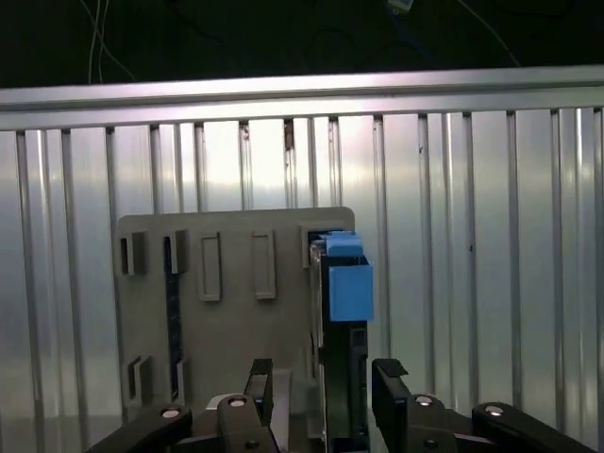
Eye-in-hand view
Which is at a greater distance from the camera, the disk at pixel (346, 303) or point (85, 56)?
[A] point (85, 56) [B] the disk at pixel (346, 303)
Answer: [A] point (85, 56)
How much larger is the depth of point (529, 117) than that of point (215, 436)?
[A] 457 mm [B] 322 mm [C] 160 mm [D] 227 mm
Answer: [D] 227 mm
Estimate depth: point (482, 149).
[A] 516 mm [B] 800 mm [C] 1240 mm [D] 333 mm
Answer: [D] 333 mm
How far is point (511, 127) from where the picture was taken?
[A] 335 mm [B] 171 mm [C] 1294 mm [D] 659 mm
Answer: [A] 335 mm
